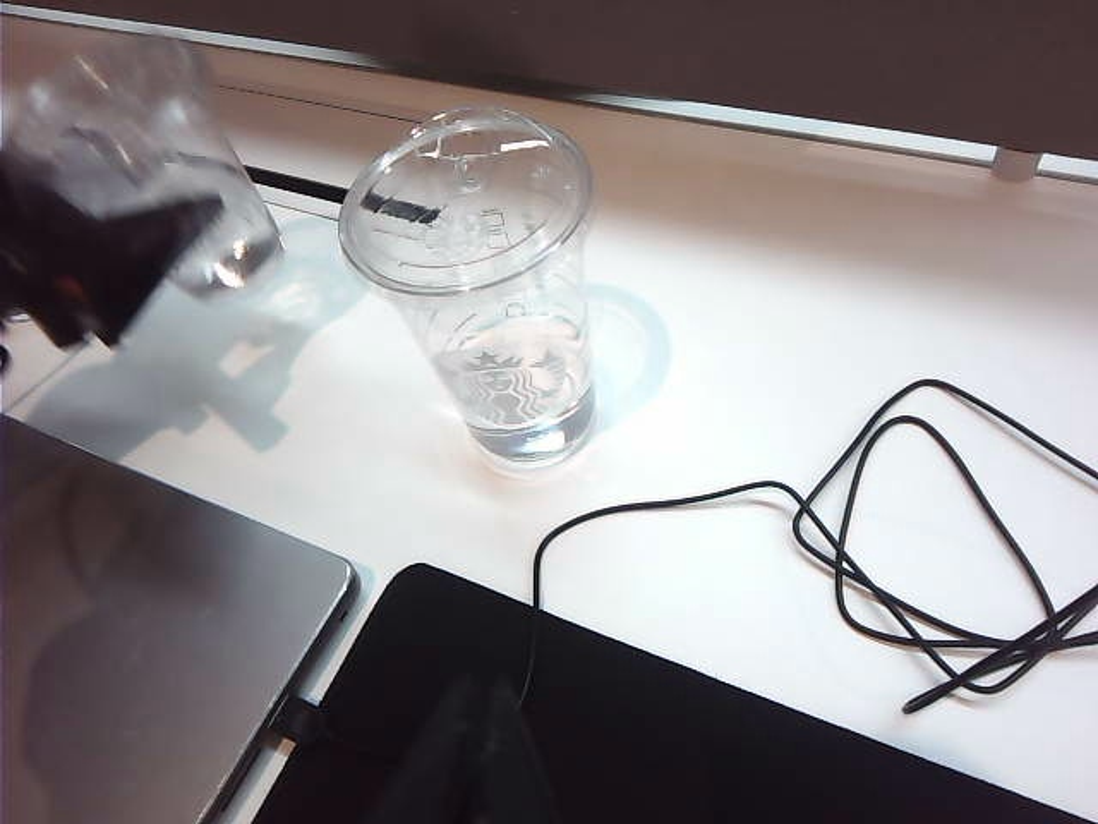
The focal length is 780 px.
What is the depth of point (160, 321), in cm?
49.7
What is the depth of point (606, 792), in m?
0.296
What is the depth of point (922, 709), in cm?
29.9
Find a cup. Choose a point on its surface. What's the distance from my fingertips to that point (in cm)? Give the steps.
Where the fingertips would meet: pixel (486, 713), depth ≈ 9.6 cm
Cup: pixel (464, 222), depth ≈ 28.7 cm
Forward = object depth - fingertip depth = 28.7 - 9.6 = 19.1 cm
Right of the fingertips ≈ -2.6 cm
Down from the fingertips ≈ -10.6 cm
Straight-line distance = sqrt(forward^2 + right^2 + down^2) = sqrt(19.1^2 + (-2.6)^2 + (-10.6)^2) = 22.0 cm
